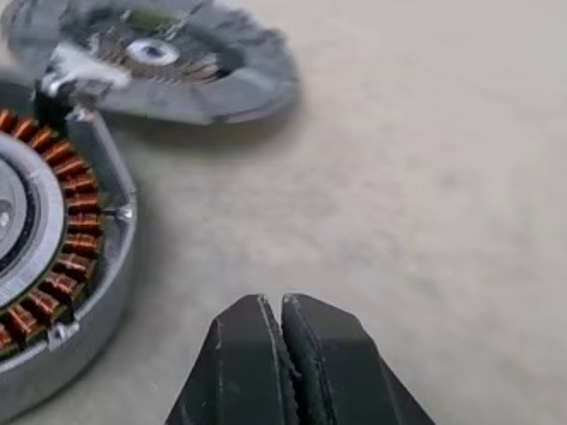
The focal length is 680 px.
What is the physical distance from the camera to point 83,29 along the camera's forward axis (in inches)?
8.02

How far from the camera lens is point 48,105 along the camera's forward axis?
169 millimetres

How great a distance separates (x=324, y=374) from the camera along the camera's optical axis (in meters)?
0.072

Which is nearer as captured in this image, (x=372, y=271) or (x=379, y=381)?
(x=379, y=381)

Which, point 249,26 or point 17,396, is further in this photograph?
point 249,26

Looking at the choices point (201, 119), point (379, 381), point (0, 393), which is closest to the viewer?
point (379, 381)

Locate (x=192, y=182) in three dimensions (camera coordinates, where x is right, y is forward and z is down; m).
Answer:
(-0.026, 0.193, -0.008)

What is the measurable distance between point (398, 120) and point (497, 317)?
75 mm

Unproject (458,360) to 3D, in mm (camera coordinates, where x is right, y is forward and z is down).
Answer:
(43, 175, 37)

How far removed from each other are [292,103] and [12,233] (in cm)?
10.9

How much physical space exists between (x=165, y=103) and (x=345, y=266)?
6.5 centimetres

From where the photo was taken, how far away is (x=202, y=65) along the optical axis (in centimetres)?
20.8

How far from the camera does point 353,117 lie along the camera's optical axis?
0.226 m

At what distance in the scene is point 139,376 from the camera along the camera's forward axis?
0.154 m

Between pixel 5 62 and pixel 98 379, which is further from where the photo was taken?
pixel 5 62

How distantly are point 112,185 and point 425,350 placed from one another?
88 mm

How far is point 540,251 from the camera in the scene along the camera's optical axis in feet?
0.669

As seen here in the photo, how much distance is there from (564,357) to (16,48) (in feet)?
0.544

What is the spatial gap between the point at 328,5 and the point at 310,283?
12.5 centimetres

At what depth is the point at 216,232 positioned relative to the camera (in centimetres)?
18.4

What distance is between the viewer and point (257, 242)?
0.185m

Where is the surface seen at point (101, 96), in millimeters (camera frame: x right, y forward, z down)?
(-46, 169, -29)

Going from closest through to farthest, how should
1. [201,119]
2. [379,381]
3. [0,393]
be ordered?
[379,381]
[0,393]
[201,119]
